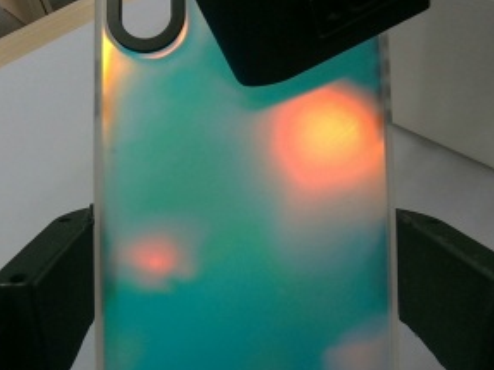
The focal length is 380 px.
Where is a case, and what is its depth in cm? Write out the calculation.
Location: (241, 255)
Endpoints: (97, 203), (388, 203)
Size in the image = 388 - 97 = 291 px
True size ≈ 6.4 cm
Distance = focal length × true size / size in the image = 380 × 6.4 / 291 = 8.4 cm
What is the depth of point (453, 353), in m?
0.07
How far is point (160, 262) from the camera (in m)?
0.08
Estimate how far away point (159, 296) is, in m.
0.08
